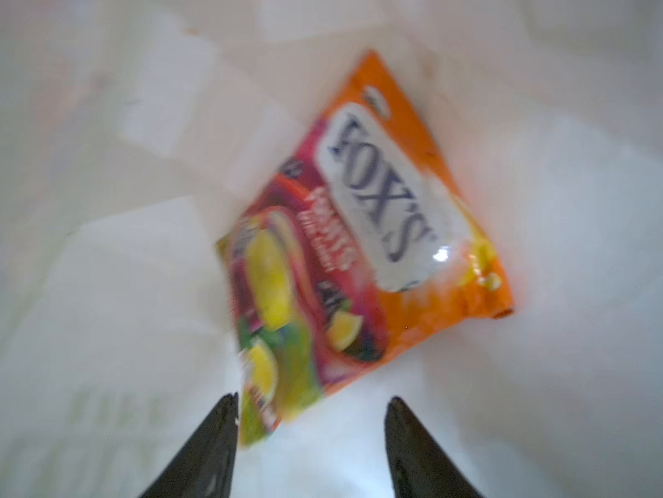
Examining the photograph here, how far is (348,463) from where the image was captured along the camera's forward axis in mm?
144

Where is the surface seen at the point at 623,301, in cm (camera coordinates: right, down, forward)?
(9.5, 1.6, 9.8)

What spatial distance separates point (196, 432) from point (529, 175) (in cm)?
14.3

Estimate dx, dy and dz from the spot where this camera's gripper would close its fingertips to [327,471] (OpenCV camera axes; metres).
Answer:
(0.006, 0.062, 0.057)

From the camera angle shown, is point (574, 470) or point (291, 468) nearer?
point (574, 470)

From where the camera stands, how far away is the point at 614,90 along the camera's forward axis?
0.106 meters

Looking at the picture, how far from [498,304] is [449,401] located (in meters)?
0.044

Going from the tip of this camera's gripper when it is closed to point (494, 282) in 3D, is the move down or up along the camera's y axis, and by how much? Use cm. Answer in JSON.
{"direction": "up", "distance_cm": 3.8}

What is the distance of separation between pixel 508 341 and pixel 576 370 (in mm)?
20

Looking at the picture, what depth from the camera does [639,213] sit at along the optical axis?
9.8 cm

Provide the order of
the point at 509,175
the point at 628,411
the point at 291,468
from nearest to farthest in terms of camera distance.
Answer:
the point at 628,411 → the point at 509,175 → the point at 291,468

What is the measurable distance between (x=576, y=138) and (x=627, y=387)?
0.080 m

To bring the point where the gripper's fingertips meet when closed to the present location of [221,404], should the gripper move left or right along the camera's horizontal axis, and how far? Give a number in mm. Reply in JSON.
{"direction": "left", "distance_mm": 26}

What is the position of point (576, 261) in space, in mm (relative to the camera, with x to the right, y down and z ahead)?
(87, 4, 106)

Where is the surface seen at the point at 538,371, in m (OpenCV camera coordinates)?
(0.075, 0.042, 0.108)

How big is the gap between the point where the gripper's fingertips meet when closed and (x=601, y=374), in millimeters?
98

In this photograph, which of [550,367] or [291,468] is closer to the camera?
[550,367]

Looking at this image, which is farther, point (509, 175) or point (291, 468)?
point (291, 468)

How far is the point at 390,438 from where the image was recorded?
0.304 feet

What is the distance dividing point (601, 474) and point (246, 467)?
185mm

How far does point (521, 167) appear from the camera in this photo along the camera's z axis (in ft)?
0.392

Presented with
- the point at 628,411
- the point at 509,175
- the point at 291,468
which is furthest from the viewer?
the point at 291,468

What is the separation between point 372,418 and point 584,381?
8.5 cm

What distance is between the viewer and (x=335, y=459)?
14.9 cm

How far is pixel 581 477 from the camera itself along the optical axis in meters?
0.097

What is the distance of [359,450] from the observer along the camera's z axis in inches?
5.58

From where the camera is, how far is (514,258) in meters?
0.117
